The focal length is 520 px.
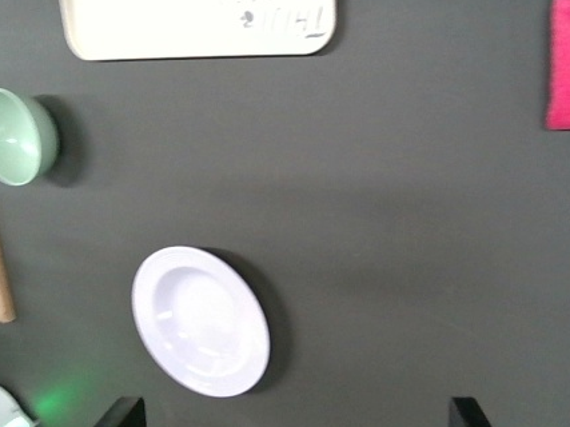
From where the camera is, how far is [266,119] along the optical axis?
598mm

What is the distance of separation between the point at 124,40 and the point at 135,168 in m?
0.163

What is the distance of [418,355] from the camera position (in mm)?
581

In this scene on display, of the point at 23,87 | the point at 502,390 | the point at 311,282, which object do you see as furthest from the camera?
the point at 23,87

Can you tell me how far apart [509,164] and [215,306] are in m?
0.413

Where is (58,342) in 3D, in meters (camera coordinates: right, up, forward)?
(-0.394, -0.225, 0.917)

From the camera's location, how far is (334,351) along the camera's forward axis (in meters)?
0.637

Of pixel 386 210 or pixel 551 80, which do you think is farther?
pixel 386 210

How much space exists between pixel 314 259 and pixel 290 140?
0.468 ft

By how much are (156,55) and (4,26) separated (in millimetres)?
277

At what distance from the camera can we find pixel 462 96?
48.7 centimetres

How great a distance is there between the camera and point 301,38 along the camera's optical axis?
0.550 m

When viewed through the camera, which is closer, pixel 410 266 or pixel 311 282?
pixel 410 266

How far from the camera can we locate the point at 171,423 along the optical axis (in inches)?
32.57

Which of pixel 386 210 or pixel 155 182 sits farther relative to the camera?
pixel 155 182

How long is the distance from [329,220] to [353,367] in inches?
7.46

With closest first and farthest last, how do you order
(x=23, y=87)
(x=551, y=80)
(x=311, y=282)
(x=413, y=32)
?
(x=551, y=80) < (x=413, y=32) < (x=311, y=282) < (x=23, y=87)

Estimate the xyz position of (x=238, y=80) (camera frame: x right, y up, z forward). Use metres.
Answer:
(-0.052, 0.152, 0.602)

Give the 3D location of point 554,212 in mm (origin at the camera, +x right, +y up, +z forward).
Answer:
(256, 1, 472)

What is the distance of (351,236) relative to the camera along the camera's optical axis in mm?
584

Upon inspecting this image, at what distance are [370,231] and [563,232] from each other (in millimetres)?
197

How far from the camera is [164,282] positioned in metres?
0.717

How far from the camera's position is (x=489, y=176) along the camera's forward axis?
493mm
